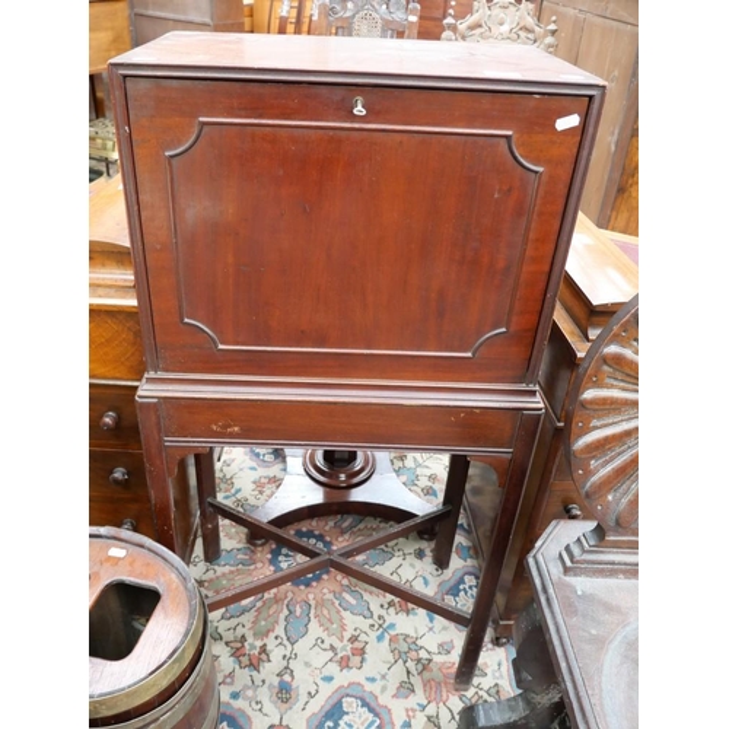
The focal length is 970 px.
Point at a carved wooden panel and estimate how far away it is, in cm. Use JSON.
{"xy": [372, 220], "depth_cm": 140.2}
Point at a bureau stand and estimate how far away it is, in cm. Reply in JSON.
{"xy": [349, 266], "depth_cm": 143.9}
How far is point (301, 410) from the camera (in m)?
1.571
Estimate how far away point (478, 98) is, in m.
1.320
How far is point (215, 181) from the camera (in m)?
1.370
